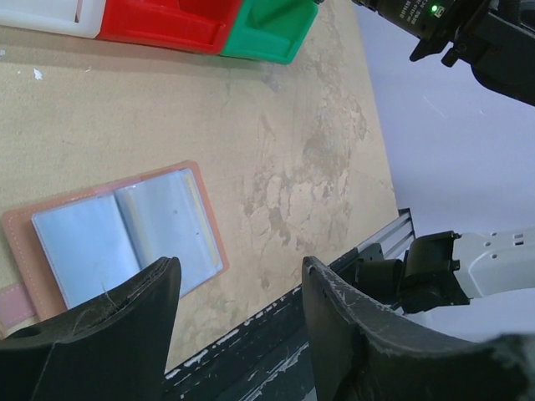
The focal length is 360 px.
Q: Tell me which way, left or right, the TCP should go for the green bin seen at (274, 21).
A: right
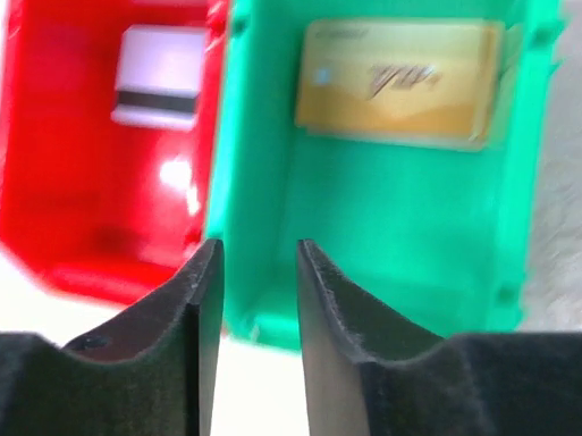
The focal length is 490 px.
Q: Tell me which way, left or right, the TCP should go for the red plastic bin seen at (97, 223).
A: left
